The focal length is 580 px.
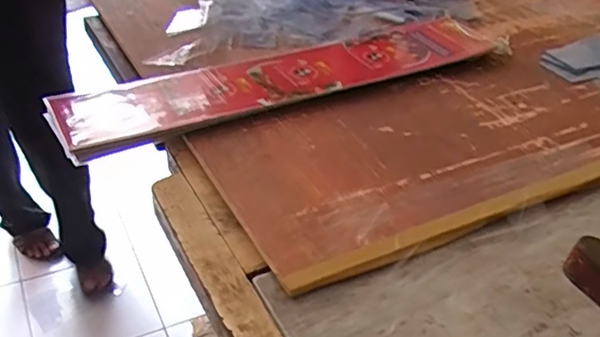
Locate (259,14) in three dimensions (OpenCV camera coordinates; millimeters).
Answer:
(-62, -237, 885)

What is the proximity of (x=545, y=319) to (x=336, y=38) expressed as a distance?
0.476 metres

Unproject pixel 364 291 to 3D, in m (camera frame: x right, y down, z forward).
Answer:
(0.051, 0.098, 0.457)

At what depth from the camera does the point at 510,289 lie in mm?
475

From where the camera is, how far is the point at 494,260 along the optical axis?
499 mm

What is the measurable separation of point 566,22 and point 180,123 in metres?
0.686

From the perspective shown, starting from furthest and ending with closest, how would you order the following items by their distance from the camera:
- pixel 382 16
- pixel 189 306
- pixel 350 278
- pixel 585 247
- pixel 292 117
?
1. pixel 189 306
2. pixel 382 16
3. pixel 292 117
4. pixel 350 278
5. pixel 585 247

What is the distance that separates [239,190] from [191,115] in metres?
0.119

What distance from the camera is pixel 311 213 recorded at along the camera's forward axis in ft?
1.672

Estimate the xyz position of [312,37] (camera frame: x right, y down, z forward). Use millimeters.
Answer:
(17, -185, 807)

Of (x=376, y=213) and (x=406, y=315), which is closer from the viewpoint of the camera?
(x=406, y=315)

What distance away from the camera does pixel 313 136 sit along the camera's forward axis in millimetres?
612

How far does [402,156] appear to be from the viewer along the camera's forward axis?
0.594 m

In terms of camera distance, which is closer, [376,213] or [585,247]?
[585,247]

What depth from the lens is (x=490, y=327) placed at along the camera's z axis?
1.457ft

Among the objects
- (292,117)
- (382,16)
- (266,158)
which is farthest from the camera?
(382,16)

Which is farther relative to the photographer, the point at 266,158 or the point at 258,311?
the point at 266,158

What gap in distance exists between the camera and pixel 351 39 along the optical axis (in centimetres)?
79.1

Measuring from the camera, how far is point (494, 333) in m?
0.440

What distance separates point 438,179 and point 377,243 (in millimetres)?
116

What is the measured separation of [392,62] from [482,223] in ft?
0.953

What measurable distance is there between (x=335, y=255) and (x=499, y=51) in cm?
47.2

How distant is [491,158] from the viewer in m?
0.602
